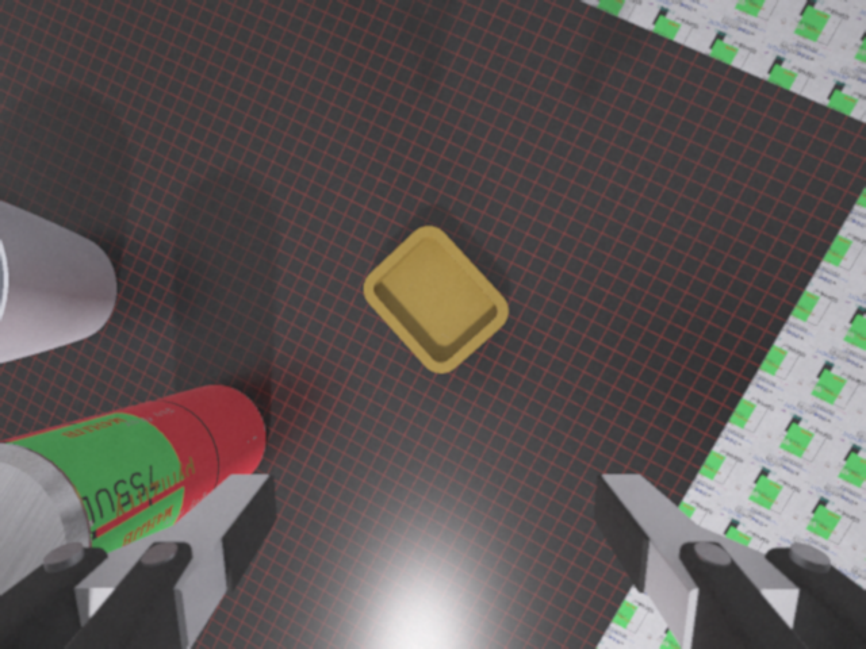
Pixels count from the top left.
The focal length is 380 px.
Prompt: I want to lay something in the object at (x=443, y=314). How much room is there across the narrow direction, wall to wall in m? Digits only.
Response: 0.048

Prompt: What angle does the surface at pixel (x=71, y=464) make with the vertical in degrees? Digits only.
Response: 0

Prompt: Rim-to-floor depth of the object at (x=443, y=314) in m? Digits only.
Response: 0.009

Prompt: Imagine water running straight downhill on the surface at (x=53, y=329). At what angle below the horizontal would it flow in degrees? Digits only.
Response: 78

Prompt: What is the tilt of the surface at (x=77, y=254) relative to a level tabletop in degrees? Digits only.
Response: 77

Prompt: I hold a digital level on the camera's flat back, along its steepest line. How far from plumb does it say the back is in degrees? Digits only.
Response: 84

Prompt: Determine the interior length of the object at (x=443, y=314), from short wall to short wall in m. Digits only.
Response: 0.062

